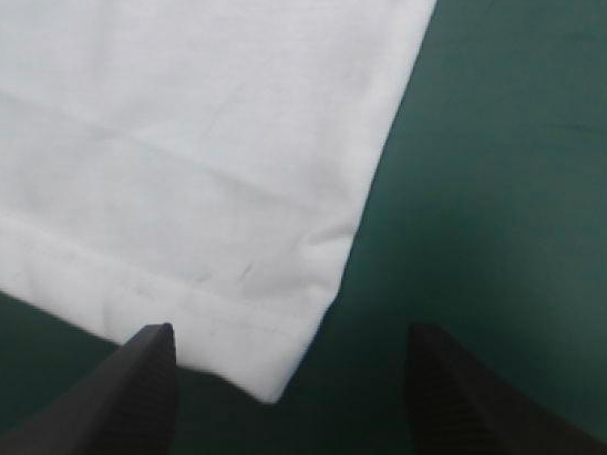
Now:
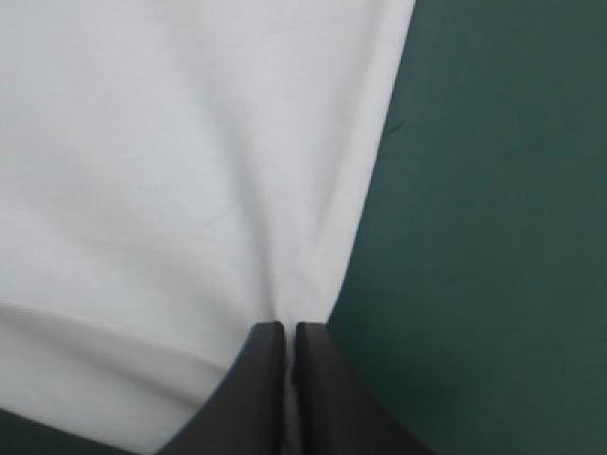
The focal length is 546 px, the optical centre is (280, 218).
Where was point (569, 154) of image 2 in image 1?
out of view
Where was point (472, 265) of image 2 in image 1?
out of view
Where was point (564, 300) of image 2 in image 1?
out of view
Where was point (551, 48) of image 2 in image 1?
out of view
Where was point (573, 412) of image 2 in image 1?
out of view
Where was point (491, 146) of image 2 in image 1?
out of view
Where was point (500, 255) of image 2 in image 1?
out of view
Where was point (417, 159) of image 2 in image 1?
out of view
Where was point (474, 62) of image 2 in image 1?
out of view
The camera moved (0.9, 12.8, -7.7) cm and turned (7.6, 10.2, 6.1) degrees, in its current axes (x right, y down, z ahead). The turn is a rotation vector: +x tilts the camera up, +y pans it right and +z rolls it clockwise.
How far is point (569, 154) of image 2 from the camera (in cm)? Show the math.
In image 1: out of view, so can't triangulate
Estimated depth ≈ 20.2 cm
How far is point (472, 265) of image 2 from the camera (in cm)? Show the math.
In image 1: out of view, so can't triangulate
Estimated depth ≈ 19.8 cm
